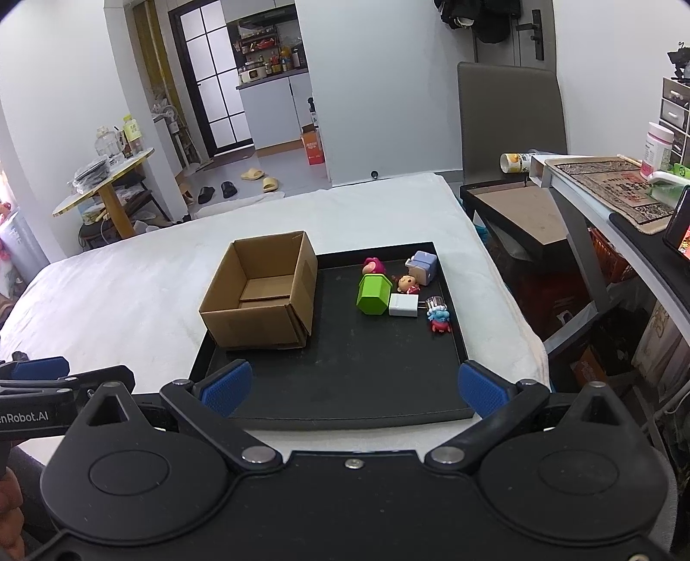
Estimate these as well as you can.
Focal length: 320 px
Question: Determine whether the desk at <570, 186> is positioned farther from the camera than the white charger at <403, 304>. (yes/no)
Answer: no

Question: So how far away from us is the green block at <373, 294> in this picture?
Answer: The camera is 0.483 m from the green block at <373, 294>.

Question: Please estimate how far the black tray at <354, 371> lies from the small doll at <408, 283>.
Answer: I'd say 0.171 m.

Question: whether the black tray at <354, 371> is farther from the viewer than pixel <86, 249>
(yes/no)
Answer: no

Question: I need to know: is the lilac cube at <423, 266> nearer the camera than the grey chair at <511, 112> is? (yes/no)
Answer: yes

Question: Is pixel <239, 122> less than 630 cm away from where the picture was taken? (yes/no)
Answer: yes

